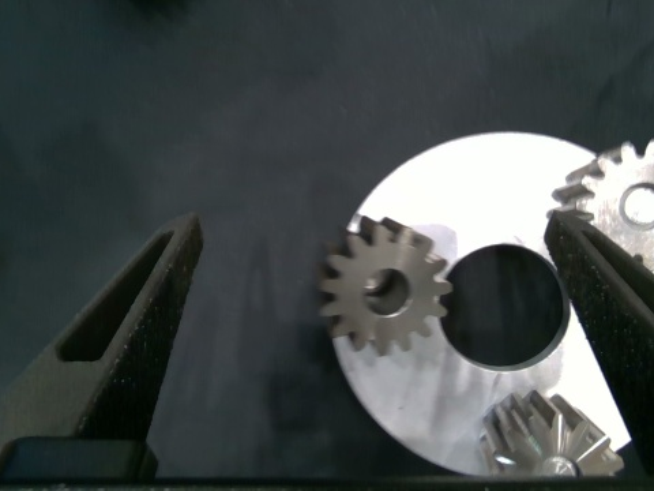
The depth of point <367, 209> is 18.2 centimetres.
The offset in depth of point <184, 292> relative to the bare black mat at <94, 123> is -10.3 centimetres.
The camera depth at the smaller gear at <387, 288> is 16.2 centimetres.
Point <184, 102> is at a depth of 20.9 centimetres.
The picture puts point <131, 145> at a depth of 21.4 centimetres.
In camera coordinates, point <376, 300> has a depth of 16.0 centimetres.
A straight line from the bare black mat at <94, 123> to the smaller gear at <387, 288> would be 16.5 centimetres long.
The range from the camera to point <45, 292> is 22.1 centimetres.
